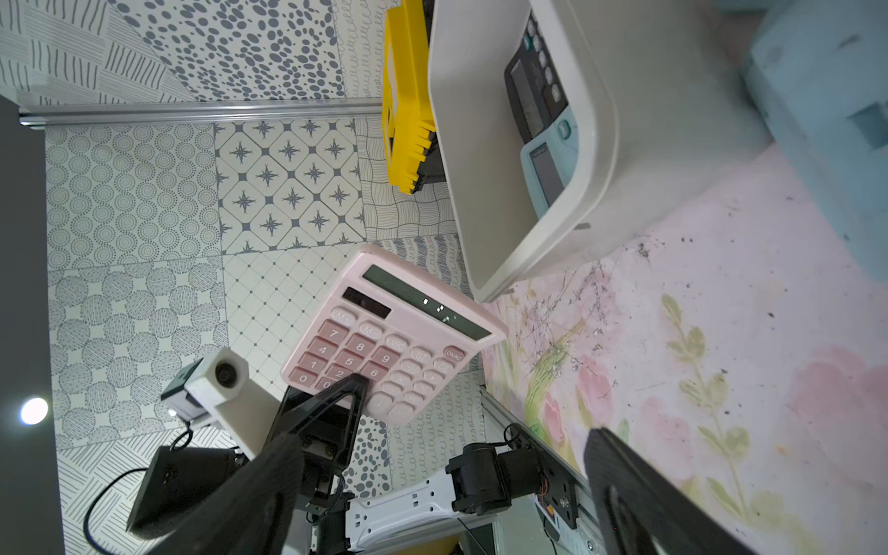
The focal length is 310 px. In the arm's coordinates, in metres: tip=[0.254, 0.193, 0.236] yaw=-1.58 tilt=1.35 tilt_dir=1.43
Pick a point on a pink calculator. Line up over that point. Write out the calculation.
Pink calculator: at (399, 330)
Where the gripper would land: right of the image
Offset right in the image: about -0.126 m
Offset up in the image: about -0.030 m
Image right, in the arm's axes = (cos(yaw), sin(yaw)) = (cos(-1.58), sin(-1.58)) = (-0.009, -1.000)
Image up, in the arm's axes = (-sin(yaw), cos(yaw)) = (1.000, -0.009)
Move = offset right * image right + offset up * image up = -0.126 * (-0.009, -1.000) + (-0.030) * (1.000, -0.009) = (-0.029, 0.126) m
Target = tip + move = (0.254, 0.193) + (-0.029, 0.126) = (0.225, 0.319) m
Length of the move = sqrt((-0.029)^2 + 0.126^2) = 0.129 m
Already lined up (within 0.02 m)? 0.129 >= 0.02, so no
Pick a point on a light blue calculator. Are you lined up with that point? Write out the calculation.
Light blue calculator: at (550, 153)
Where the gripper would land: right of the image
Offset right in the image: about -0.217 m
Offset up in the image: about 0.081 m
Image right, in the arm's axes = (cos(yaw), sin(yaw)) = (cos(-1.58), sin(-1.58)) = (-0.009, -1.000)
Image up, in the arm's axes = (-sin(yaw), cos(yaw)) = (1.000, -0.009)
Move = offset right * image right + offset up * image up = -0.217 * (-0.009, -1.000) + 0.081 * (1.000, -0.009) = (0.083, 0.216) m
Target = tip + move = (0.254, 0.193) + (0.083, 0.216) = (0.337, 0.409) m
Length of the move = sqrt(0.083^2 + 0.216^2) = 0.231 m
Lined up (within 0.02 m)? 0.231 >= 0.02, so no
